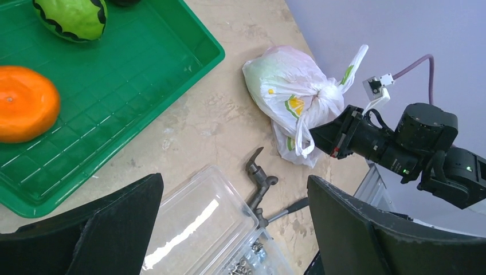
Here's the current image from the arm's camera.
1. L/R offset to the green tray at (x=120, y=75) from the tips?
7.5 inches left
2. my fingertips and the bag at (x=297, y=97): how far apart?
16.1 inches
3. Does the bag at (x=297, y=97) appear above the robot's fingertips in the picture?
yes
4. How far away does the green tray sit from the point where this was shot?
15.2 inches
